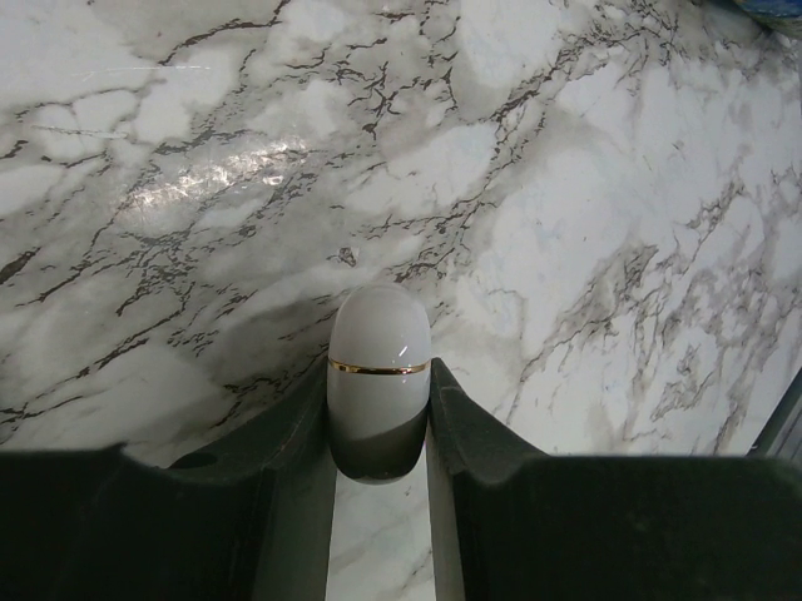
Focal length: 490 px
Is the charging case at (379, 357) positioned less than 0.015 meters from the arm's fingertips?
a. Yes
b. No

b. No

